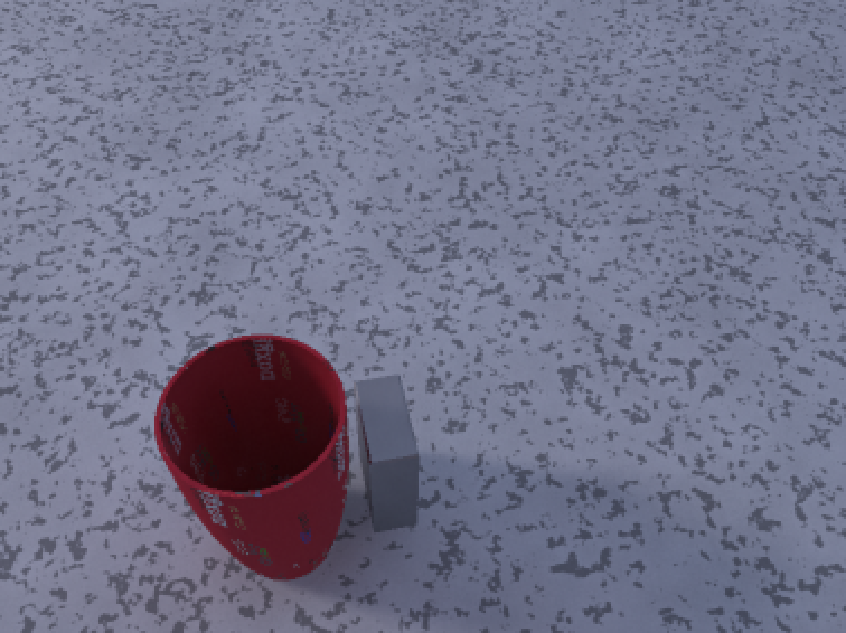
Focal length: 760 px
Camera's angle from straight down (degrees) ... 39 degrees
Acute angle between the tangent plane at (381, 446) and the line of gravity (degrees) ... 89 degrees
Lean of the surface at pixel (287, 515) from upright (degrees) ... 2 degrees
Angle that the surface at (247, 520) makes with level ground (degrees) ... 88 degrees
